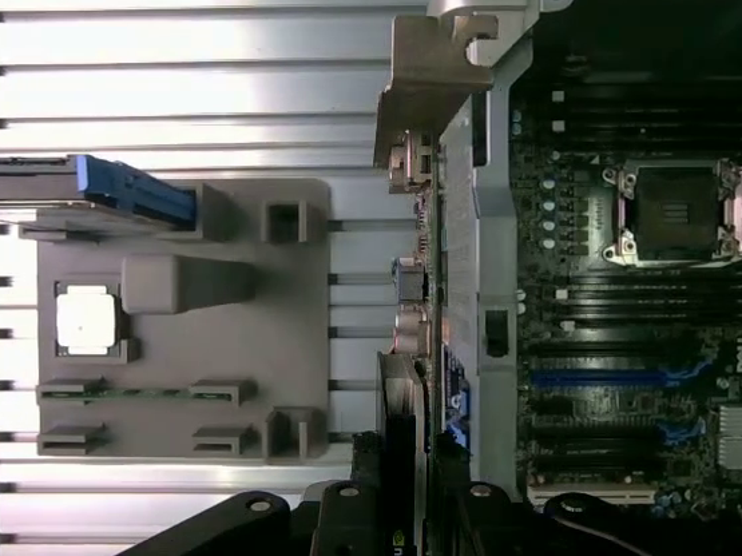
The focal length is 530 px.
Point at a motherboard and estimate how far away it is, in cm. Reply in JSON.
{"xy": [665, 195], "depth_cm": 37.1}
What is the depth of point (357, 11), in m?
0.387
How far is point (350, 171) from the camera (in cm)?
39.3
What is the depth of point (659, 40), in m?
0.297
